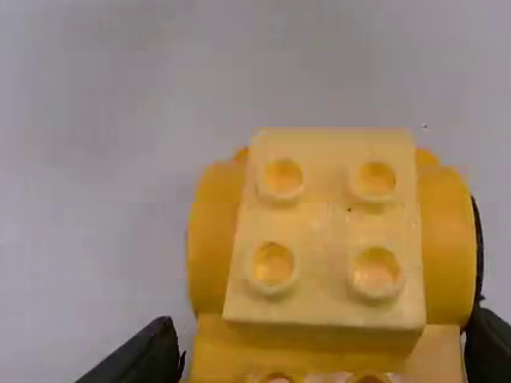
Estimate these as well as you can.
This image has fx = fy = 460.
[request] If the pale-yellow four-stud brick at pixel (329, 191) were packed so it is in the same image column as the wheeled yellow chassis, would that mean pushing it left?
[reply] no
[request] To slide the pale-yellow four-stud brick at pixel (329, 191) toward the wheeled yellow chassis, which way do I push it, right or left, from the camera's view?
[reply] right
[request] Using top-left origin pixel coordinates, which of the pale-yellow four-stud brick at pixel (329, 191) or the wheeled yellow chassis has the maximum vertical coordinate?
[reply] the wheeled yellow chassis
